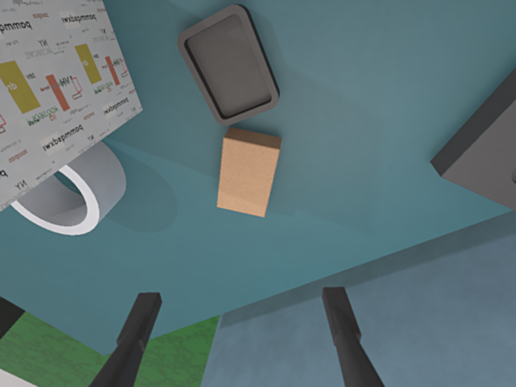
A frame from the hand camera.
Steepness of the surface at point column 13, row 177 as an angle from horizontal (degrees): 90
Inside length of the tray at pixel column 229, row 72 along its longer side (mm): 62
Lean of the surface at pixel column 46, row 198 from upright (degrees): 0
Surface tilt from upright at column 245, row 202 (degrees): 90
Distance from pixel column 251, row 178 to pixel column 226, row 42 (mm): 106
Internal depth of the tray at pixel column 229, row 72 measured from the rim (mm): 8
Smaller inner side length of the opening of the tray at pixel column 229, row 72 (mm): 45
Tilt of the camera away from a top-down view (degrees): 36
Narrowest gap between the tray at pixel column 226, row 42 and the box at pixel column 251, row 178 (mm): 6
